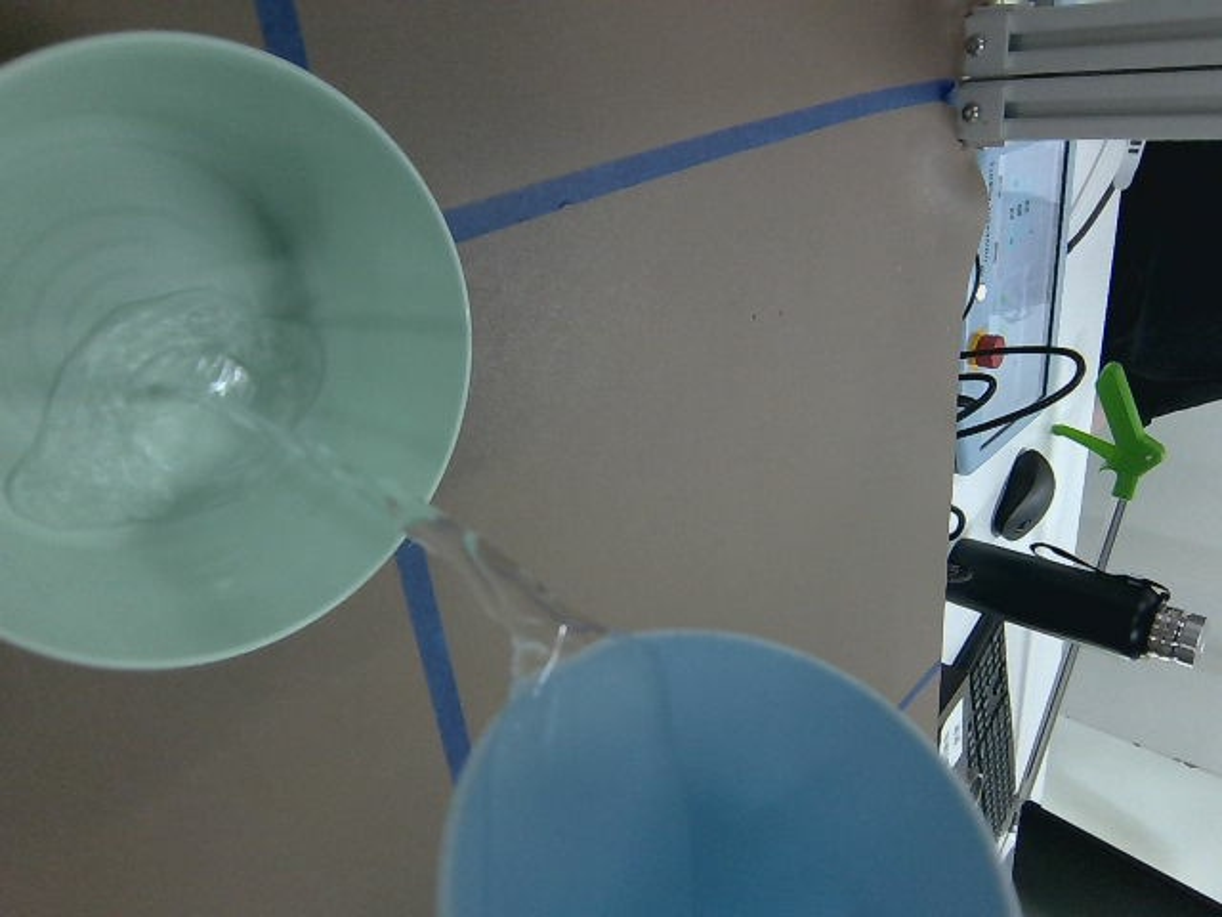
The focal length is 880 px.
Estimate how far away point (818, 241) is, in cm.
40.4
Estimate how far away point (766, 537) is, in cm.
42.7
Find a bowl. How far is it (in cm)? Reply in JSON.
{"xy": [411, 478], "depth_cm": 21.4}
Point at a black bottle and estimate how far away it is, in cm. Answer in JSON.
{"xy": [1070, 597], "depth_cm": 83.0}
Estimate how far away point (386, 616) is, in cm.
26.9
